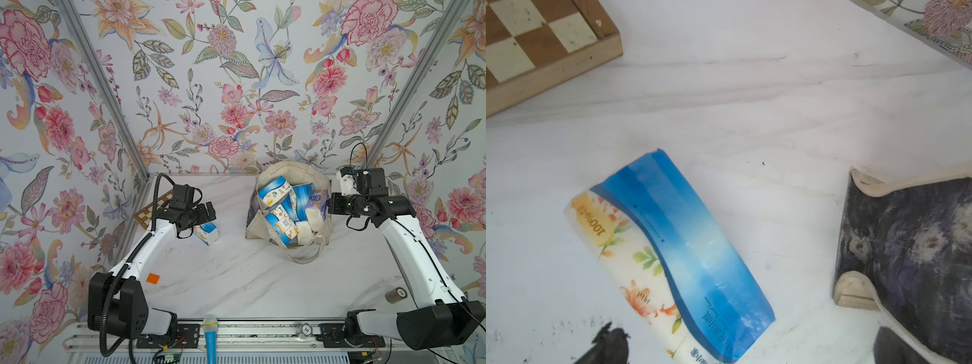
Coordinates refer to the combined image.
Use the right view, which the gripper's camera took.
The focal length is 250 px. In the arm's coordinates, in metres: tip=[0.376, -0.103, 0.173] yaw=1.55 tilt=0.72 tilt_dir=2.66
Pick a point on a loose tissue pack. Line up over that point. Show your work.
Loose tissue pack: at (668, 262)
Where the gripper would land: (713, 304)
Gap right in the image ≈ -0.028 m
Gap up in the image ≈ 0.024 m
Image right, in the arm's axes = (cos(yaw), sin(yaw)) = (cos(1.55), sin(1.55)) = (0.021, 1.000)
Image up, in the arm's axes = (-sin(yaw), cos(yaw)) = (-1.000, 0.021)
Move = gap right * image right + gap up * image up = -0.028 * (0.021, 1.000) + 0.024 * (-1.000, 0.021) = (-0.025, -0.027) m
New position = tip + move = (0.376, -0.103) + (-0.025, -0.027) = (0.351, -0.130) m
Distance to move = sqrt((-0.025)^2 + (-0.027)^2) = 0.037 m
Lined up before the move (within 0.02 m)? 0.037 >= 0.02, so no
